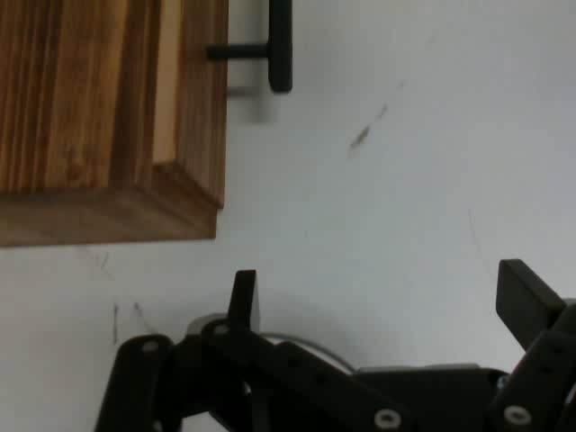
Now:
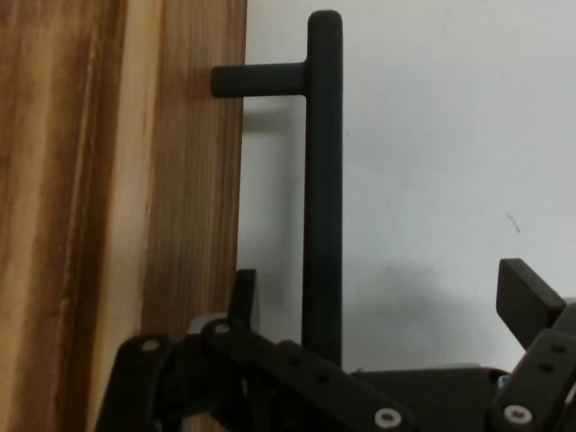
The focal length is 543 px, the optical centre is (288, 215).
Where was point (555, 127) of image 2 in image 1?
out of view
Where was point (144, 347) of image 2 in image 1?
on the gripper
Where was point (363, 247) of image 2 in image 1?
[308, 21]
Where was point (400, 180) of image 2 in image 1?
out of view
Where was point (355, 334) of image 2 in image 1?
[303, 68]
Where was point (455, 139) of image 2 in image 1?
out of view
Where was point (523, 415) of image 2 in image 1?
on the gripper
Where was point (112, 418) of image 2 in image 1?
on the gripper
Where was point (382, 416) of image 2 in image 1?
on the gripper
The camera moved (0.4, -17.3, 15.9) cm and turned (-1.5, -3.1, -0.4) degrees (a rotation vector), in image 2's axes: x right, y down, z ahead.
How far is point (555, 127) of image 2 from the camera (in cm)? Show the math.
In image 1: out of view, so can't triangulate
Depth ≈ 25.1 cm
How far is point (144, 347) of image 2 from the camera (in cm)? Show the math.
In image 1: it moves with the camera, so can't triangulate
Depth ≈ 12.5 cm
